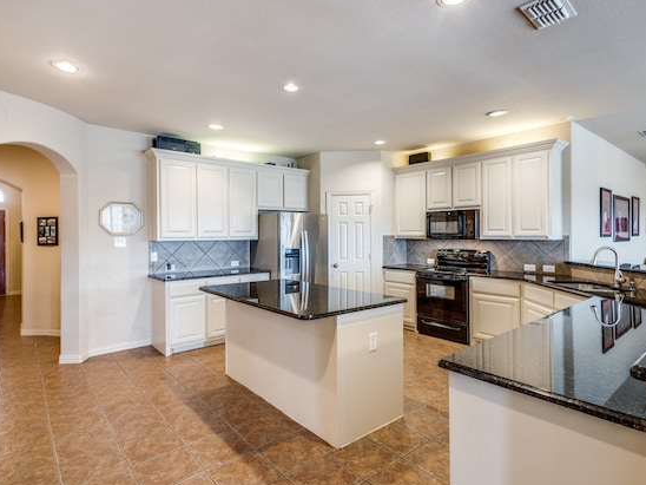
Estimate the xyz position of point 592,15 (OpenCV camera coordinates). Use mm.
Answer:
(1498, -1260, 2053)

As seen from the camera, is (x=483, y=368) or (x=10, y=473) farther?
(x=10, y=473)

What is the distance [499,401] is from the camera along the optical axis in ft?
4.10

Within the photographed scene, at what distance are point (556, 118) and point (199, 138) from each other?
4.10 m

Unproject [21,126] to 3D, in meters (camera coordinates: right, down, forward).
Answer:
(-2.67, -1.02, 3.15)

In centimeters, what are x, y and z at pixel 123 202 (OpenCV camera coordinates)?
(-236, -47, 423)

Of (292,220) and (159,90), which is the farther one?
(292,220)

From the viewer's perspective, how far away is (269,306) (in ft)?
7.78

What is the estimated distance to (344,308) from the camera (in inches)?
89.3

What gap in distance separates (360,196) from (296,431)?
358 cm

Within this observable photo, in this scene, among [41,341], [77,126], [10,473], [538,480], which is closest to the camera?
[538,480]

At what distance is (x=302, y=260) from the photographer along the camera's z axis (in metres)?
4.95

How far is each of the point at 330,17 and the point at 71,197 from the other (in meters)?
3.41

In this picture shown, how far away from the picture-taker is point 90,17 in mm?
1995

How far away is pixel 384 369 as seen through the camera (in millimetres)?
2547

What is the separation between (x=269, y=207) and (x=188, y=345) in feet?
7.04

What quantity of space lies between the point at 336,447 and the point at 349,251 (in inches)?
130

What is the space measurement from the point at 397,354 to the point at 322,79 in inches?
85.2

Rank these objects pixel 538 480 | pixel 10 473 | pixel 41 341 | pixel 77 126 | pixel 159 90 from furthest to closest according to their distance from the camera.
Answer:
pixel 41 341 > pixel 77 126 > pixel 159 90 > pixel 10 473 > pixel 538 480

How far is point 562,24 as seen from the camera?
2.12 meters

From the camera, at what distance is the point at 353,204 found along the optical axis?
5404 millimetres

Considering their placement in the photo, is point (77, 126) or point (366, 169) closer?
point (77, 126)

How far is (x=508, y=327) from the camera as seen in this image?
4.06 meters
